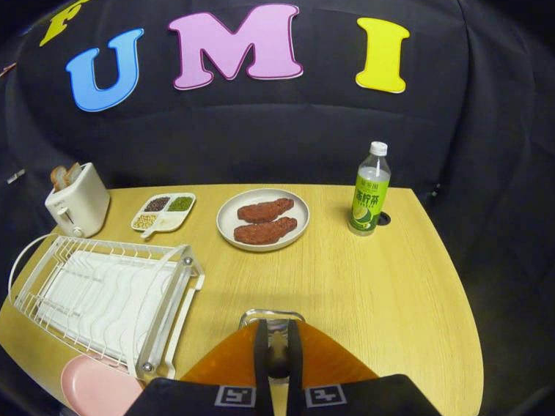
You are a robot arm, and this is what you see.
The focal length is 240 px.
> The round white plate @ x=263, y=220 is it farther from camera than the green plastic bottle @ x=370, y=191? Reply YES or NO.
YES
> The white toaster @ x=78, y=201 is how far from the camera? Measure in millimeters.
Approximately 445 mm.
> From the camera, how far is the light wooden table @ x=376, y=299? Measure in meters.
Somewhere near 0.340 m.
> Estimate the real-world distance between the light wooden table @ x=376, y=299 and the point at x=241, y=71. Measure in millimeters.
I get 664 mm.
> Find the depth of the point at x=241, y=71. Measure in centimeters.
It's roughly 53.2 cm from the lens.
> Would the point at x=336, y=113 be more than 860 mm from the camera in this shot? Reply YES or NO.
NO
